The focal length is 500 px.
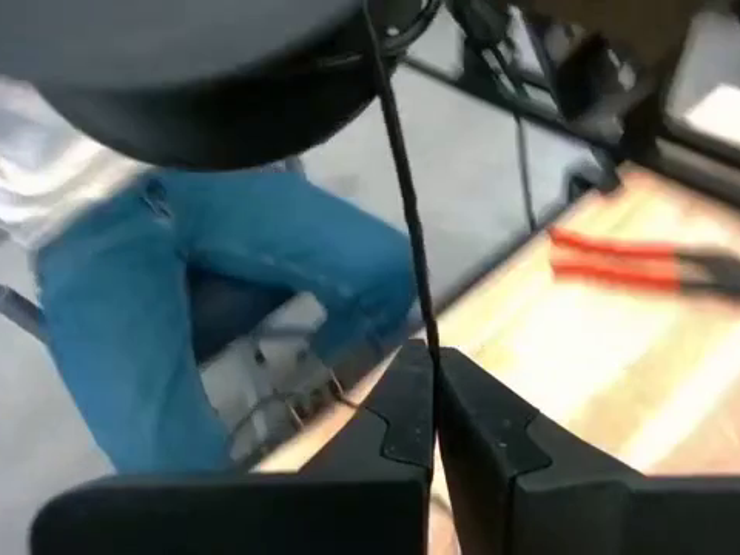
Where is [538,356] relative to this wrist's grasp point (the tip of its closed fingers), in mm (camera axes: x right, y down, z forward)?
(129, 48, 309)

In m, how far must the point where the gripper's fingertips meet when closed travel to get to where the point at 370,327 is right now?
0.661

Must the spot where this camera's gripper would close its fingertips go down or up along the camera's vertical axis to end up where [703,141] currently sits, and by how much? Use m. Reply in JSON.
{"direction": "up", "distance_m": 0.163}

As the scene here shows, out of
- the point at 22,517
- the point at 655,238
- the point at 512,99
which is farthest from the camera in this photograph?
the point at 22,517

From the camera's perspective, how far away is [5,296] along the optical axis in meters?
0.828

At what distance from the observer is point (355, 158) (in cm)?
190.1

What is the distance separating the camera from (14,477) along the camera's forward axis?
129.6 centimetres

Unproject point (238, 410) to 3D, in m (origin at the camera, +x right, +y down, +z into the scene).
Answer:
(-0.334, 0.340, 1.279)

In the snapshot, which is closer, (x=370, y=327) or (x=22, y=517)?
(x=370, y=327)

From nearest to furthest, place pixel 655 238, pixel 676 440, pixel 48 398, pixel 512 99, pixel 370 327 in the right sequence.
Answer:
pixel 676 440 < pixel 655 238 < pixel 512 99 < pixel 370 327 < pixel 48 398

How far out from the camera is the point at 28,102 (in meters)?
0.707

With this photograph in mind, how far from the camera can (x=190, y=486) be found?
0.035m

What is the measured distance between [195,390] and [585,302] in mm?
520

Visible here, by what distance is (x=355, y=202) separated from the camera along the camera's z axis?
1745 mm

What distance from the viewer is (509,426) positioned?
6.9 cm

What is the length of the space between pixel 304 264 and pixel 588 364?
466 millimetres

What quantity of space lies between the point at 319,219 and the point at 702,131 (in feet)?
1.655

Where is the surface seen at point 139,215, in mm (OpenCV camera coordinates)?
(-380, -103, 834)

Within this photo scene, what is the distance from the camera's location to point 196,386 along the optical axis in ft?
2.328

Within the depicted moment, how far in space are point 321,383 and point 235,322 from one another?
0.536 metres

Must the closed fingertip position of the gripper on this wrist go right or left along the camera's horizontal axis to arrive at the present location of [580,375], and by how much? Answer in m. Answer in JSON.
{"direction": "right", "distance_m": 0.158}

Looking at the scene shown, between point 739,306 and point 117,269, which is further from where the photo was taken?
point 117,269

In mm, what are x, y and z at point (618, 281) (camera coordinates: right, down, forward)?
(227, 4, 446)

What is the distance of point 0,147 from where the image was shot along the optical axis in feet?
2.521

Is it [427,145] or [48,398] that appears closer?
[48,398]

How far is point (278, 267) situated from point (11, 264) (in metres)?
1.478

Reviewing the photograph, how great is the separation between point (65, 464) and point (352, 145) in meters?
1.391
